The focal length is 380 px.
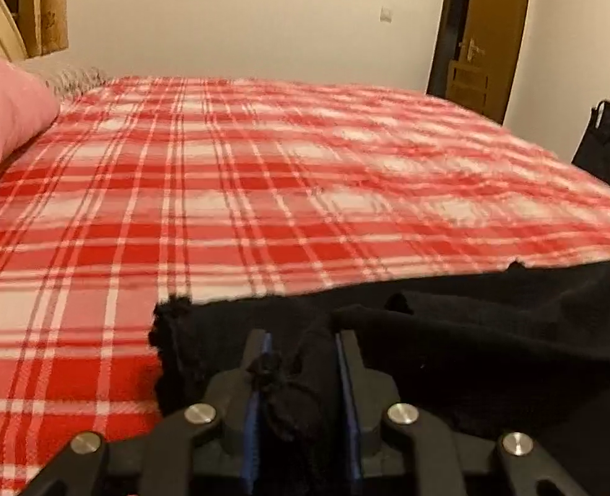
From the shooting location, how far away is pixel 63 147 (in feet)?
1.569

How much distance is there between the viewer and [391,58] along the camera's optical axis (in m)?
2.366

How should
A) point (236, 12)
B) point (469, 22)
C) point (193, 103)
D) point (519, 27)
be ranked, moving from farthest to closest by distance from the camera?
point (519, 27) > point (469, 22) > point (236, 12) > point (193, 103)

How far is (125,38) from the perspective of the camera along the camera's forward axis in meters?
1.744

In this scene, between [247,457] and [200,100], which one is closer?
[247,457]

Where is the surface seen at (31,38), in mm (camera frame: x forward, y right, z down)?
(1079, -1128, -865)

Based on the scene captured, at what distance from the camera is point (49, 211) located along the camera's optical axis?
330 millimetres

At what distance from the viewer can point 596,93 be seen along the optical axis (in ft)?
6.499

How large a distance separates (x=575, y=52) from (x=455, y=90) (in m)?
1.145

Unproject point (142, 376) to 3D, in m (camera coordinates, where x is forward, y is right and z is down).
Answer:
(0.195, -0.093, 0.074)

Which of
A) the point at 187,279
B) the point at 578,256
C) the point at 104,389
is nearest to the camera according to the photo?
the point at 104,389

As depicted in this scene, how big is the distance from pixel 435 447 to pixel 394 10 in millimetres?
2740

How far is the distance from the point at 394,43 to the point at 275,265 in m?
2.535

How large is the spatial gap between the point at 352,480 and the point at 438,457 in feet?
0.057

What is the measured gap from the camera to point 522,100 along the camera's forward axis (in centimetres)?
271.3

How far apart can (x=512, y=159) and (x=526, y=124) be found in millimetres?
2483

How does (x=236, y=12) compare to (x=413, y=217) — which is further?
(x=236, y=12)

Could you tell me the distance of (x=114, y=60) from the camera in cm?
179.1

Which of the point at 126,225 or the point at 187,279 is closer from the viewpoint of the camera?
the point at 187,279

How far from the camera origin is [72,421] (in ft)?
0.517

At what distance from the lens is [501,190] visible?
0.591 metres

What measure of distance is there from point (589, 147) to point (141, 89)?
2674mm

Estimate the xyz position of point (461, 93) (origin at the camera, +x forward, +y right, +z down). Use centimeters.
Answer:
(236.6, 110.6, -109.1)
